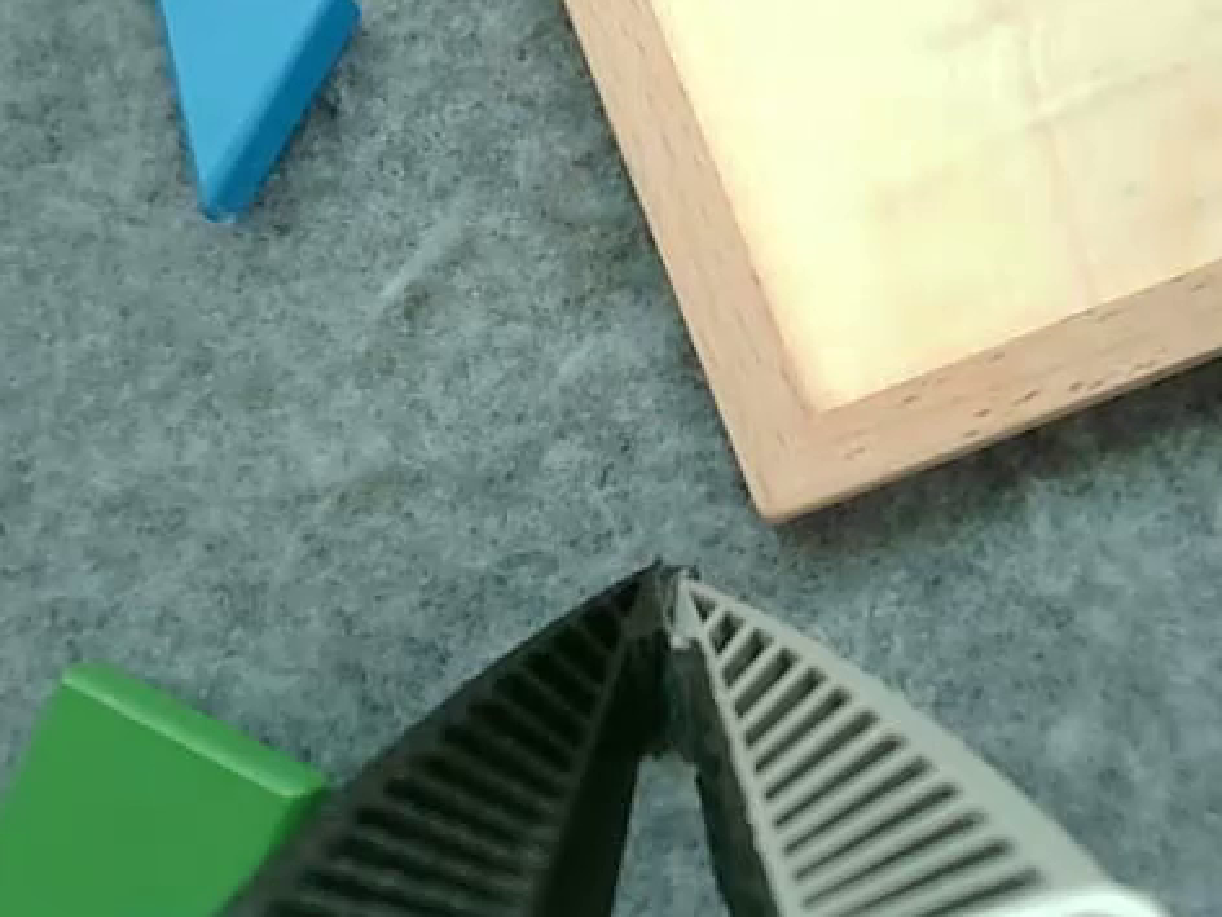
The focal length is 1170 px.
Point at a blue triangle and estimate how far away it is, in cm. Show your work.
Pixel: (239, 40)
Edges: (169, 60), (359, 21)
Size in the image = √((359 - 169)² + (60 - 21)²) = 194 px
True size ≈ 2.4 cm
Distance from the camera = focal length × true size / size in the image = 1170 × 2.4 / 194 = 14.5 cm
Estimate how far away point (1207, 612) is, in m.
0.130
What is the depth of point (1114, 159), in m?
0.137
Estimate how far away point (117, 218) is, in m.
0.158
